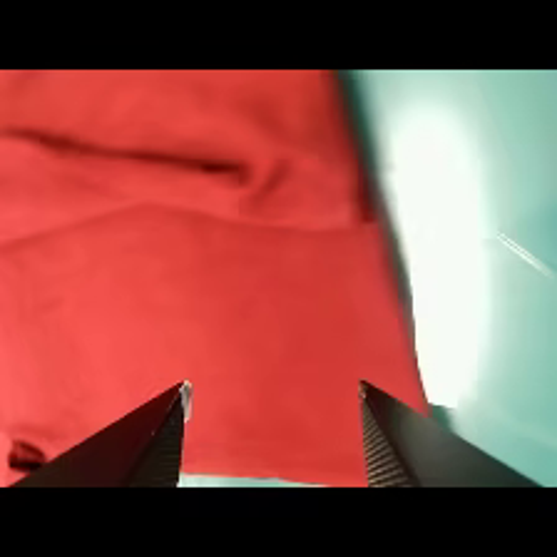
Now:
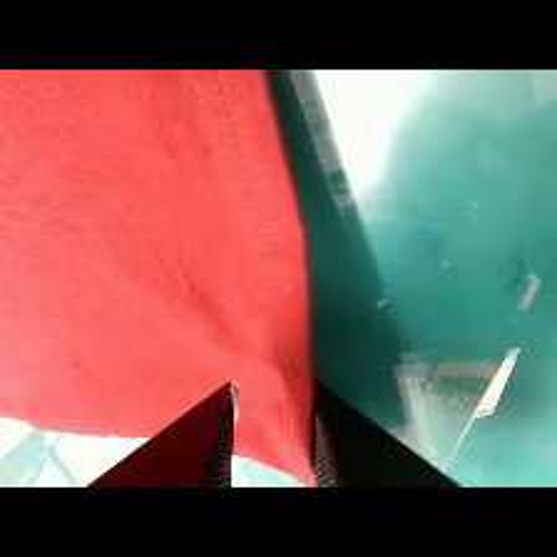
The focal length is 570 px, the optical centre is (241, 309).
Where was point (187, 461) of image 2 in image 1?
on the gripper
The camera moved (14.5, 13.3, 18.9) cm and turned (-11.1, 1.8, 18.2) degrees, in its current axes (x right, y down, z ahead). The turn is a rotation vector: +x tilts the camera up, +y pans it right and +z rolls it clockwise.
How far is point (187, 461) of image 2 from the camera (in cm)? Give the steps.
Same point in image 1: it moves with the camera, so can't triangulate
Estimated depth: about 11.5 cm
